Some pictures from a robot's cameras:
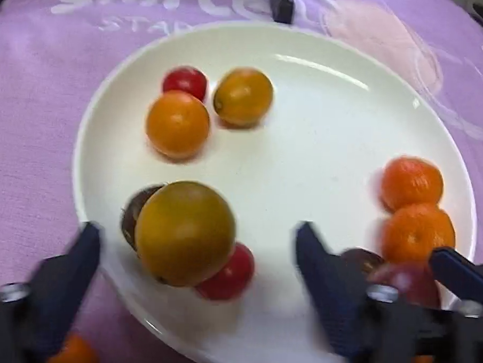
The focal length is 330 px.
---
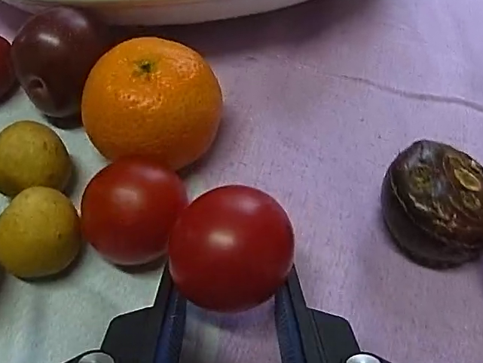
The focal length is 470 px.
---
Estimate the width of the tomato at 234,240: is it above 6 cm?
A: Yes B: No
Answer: B: No
